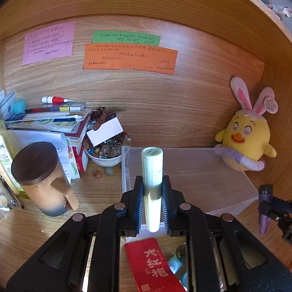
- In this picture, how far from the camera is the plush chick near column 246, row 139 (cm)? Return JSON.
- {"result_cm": 29.3}
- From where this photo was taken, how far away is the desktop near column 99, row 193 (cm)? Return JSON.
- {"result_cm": 26.3}
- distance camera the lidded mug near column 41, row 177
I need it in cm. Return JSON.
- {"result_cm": 14.2}
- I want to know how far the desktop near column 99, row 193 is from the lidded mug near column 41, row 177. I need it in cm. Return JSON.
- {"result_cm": 14.1}
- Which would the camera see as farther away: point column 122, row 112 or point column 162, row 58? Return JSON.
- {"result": "point column 122, row 112"}
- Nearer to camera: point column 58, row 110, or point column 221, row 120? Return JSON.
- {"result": "point column 58, row 110"}
